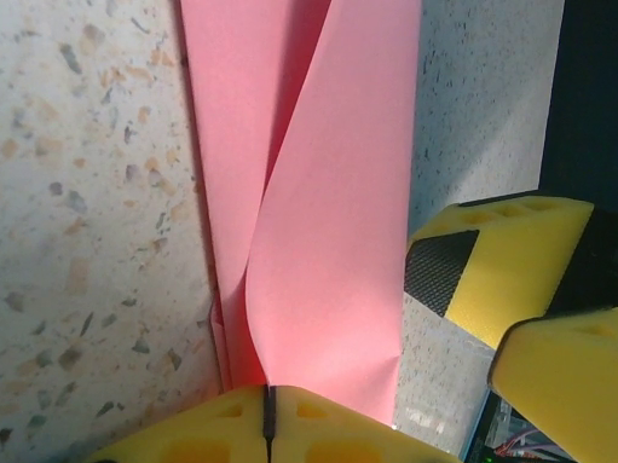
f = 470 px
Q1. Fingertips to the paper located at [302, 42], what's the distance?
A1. I'd put it at 0.07m.

